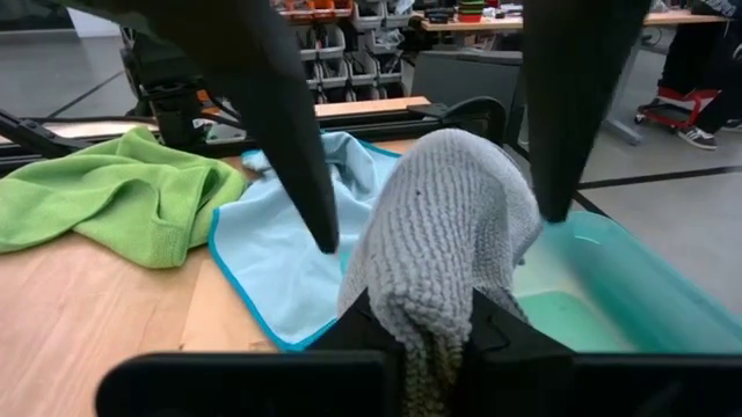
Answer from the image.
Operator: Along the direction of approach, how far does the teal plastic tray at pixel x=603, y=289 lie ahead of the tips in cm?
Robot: 13.2
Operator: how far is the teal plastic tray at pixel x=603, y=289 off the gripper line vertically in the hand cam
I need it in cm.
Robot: down by 9.0
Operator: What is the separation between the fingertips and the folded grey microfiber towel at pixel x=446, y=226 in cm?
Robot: 2.7
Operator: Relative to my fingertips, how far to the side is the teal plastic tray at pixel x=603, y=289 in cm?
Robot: right by 15.2
